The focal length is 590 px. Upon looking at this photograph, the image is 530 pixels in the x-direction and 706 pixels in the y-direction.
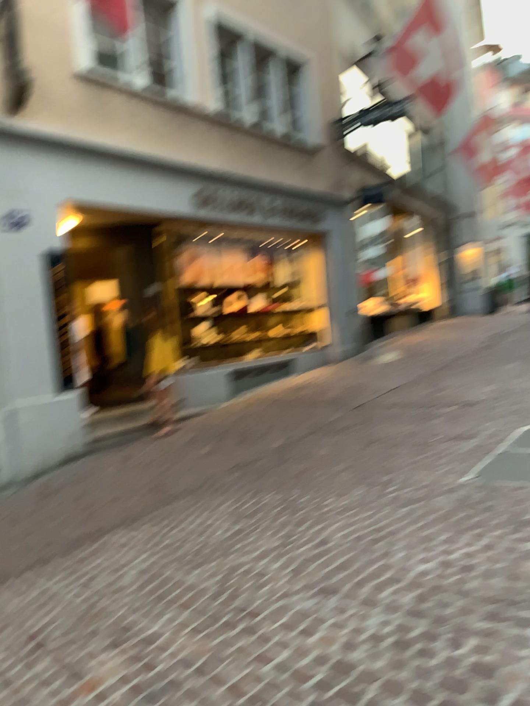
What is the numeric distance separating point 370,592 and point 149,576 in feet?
4.64

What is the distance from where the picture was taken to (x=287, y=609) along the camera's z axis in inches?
107

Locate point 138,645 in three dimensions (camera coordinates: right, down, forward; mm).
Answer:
(-578, 1380, 2703)

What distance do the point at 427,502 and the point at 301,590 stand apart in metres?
1.16

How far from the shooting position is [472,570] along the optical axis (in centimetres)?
270

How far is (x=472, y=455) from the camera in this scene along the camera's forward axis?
439cm

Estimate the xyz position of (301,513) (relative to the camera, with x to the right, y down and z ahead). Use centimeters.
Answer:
(25, 113, 396)

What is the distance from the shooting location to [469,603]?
2.45m

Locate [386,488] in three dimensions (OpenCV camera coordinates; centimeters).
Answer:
(85, 99, 405)

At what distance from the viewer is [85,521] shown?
4.82 m

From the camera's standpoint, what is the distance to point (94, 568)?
3.79m

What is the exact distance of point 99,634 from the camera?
2.89m

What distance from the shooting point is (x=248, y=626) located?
2654 millimetres

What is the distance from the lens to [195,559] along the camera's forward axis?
3568 millimetres
